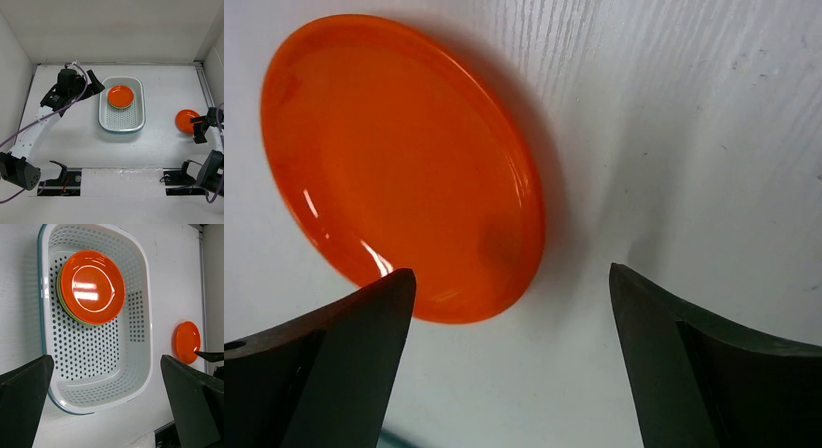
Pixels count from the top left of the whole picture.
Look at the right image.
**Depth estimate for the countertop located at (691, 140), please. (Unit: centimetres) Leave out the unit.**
13

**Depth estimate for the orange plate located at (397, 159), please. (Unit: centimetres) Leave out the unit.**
17

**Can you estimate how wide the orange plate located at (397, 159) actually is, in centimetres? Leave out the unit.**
15

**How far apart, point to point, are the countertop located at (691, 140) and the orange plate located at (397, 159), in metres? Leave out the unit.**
0.13

